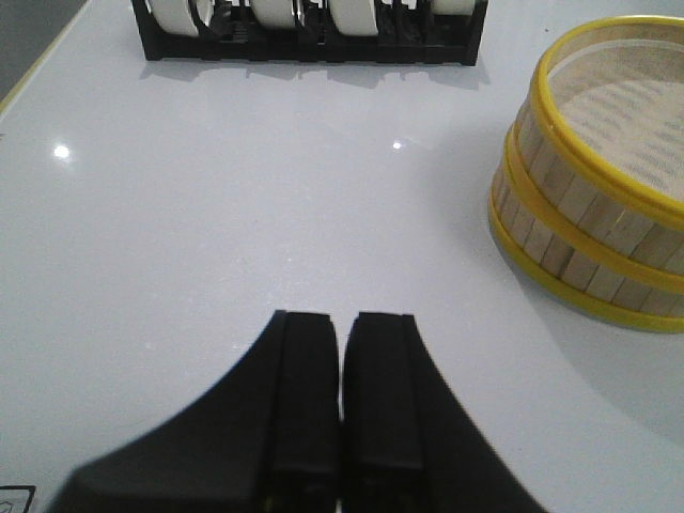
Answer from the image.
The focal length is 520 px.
> Between pixel column 64, row 336 and pixel column 393, row 259, how far is it (mm)?
Straight-line distance, pixel column 393, row 259 to pixel column 64, row 336: 243 mm.
> In this picture, how far from the camera is pixel column 36, row 290 (mm)?
The range from the camera to pixel column 36, row 290 is 388 mm.
> Say which is more distant from the camera: pixel column 219, row 317 or pixel column 364, row 459.
Comparing pixel column 219, row 317 with pixel column 364, row 459, the object at greater depth is pixel column 219, row 317.
> Is pixel column 393, row 259 set back farther from the camera than pixel column 366, row 343?
Yes.
> Which is nearer in depth, pixel column 261, row 381 or pixel column 64, row 336?
Pixel column 261, row 381 and pixel column 64, row 336 differ in depth, and the closer of them is pixel column 261, row 381.
